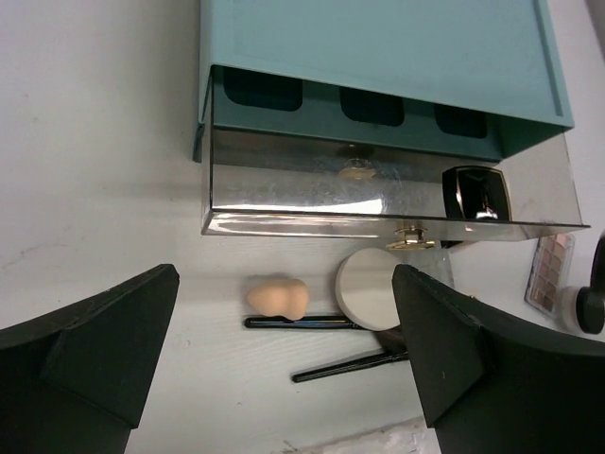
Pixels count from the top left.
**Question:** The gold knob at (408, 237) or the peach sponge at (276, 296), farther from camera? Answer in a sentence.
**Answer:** From the camera's viewpoint, the farther of the gold knob at (408, 237) and the peach sponge at (276, 296) is the peach sponge.

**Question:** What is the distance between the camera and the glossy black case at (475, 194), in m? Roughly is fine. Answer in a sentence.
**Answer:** Seen from the camera, the glossy black case at (475, 194) lies at a depth of 0.35 m.

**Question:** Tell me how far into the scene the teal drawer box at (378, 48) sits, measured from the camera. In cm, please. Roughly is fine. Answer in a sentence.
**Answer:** From where the picture was taken, the teal drawer box at (378, 48) is about 28 cm away.

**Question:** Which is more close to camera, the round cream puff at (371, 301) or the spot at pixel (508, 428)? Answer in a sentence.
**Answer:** Out of the round cream puff at (371, 301) and the spot at pixel (508, 428), closest to the camera is the spot at pixel (508, 428).

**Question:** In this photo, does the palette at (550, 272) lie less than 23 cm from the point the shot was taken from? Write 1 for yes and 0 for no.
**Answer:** 0

